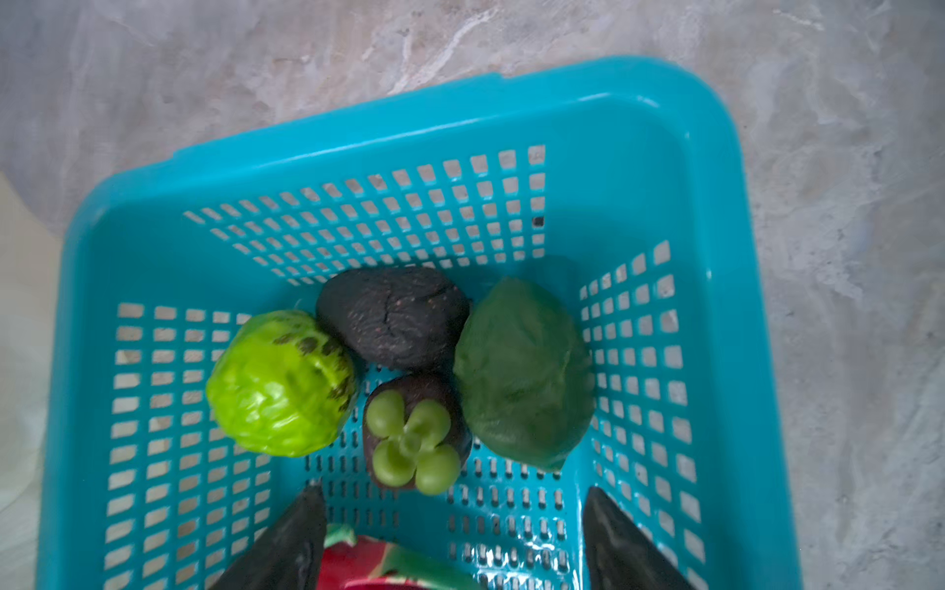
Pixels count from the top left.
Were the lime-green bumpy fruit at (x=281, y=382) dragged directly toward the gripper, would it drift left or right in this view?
Right.
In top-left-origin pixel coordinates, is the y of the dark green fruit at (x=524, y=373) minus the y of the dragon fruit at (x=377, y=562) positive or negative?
Negative.
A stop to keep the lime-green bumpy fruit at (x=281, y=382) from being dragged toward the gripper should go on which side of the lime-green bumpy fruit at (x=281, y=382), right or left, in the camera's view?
Right.
